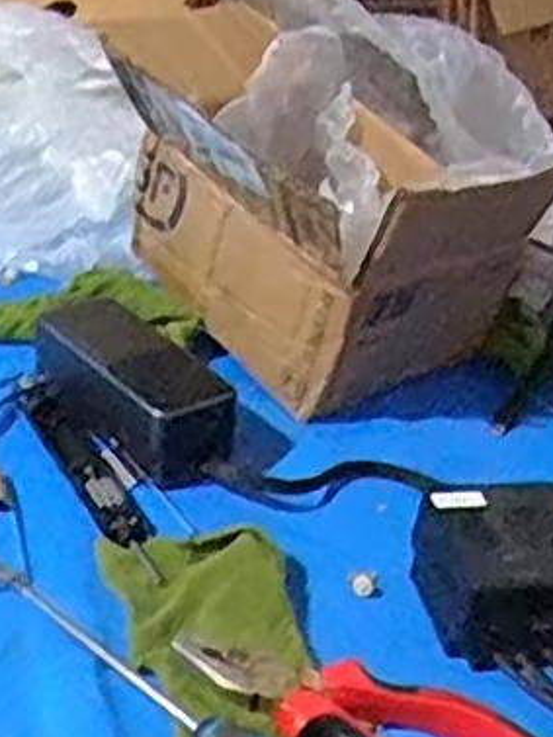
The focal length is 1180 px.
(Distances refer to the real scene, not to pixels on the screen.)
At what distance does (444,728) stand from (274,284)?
294mm

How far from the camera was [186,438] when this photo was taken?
0.618 meters

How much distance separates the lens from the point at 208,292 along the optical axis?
721mm

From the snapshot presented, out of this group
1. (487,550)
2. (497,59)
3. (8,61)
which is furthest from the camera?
(8,61)

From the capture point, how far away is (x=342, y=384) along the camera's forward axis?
674 mm

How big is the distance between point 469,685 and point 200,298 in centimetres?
31.2

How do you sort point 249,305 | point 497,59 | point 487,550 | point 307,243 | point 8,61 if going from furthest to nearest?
point 8,61 > point 497,59 > point 249,305 > point 307,243 > point 487,550

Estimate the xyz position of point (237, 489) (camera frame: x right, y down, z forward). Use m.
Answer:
(-0.020, 0.063, 0.611)

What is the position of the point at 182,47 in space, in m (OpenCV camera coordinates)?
(-0.062, -0.213, 0.786)

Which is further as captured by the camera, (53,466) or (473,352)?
(473,352)

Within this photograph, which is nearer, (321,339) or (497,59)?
(321,339)

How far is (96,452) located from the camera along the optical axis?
63.2 centimetres

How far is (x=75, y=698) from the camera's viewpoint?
0.486 m

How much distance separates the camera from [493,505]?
0.556 meters

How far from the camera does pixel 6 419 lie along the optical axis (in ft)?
2.139

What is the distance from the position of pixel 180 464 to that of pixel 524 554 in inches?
7.30

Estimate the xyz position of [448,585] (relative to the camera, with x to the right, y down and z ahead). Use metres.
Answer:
(0.079, 0.100, 0.541)

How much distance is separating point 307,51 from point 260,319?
203mm

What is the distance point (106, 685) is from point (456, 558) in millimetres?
168

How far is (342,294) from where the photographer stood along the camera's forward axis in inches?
25.18

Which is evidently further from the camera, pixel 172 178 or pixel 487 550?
pixel 172 178

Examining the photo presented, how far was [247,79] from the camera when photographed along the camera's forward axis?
772 mm

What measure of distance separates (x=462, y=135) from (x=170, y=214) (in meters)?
0.188
